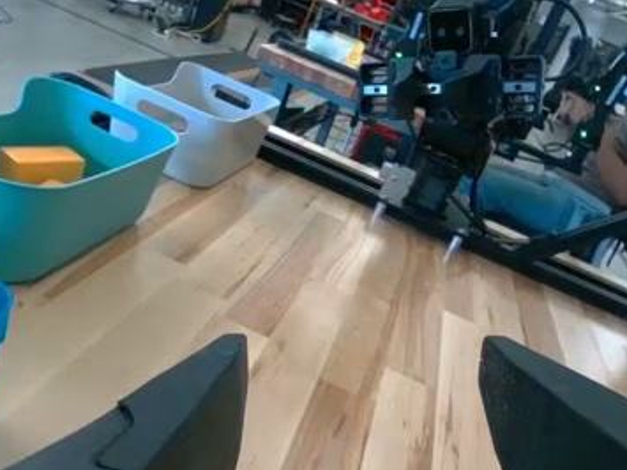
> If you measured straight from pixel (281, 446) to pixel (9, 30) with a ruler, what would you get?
441.3 cm.
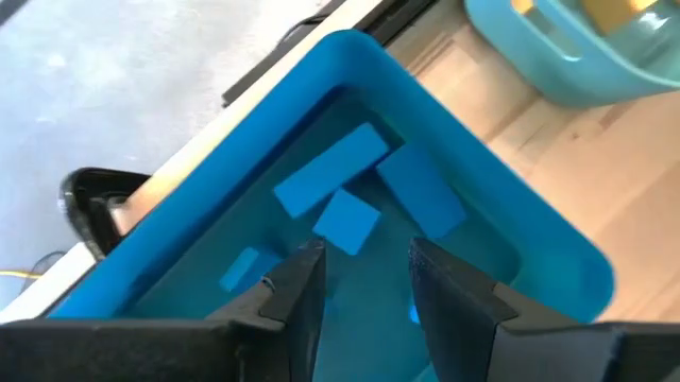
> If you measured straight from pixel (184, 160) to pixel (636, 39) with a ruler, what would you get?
31.3 cm.
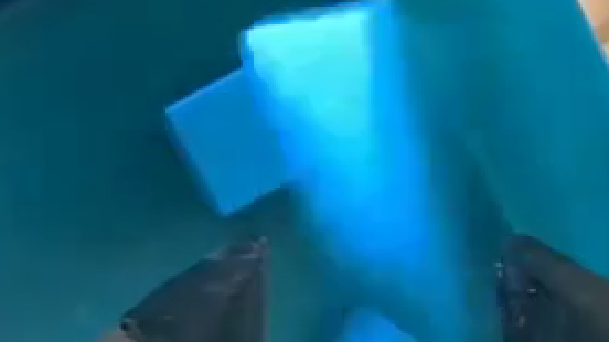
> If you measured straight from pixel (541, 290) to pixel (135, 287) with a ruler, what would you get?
12.8 cm.
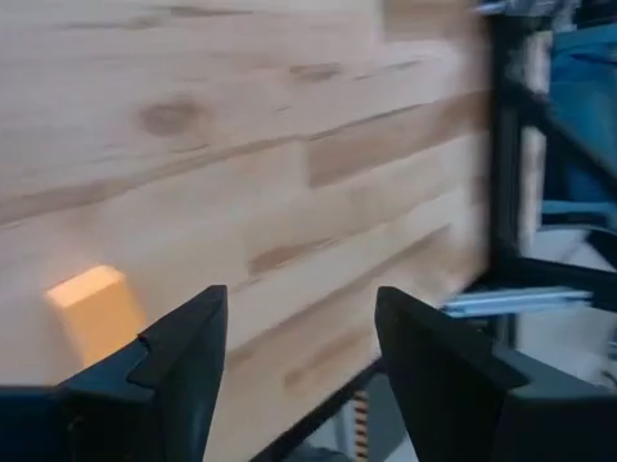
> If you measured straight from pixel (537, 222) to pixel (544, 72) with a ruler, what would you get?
20.9 cm.
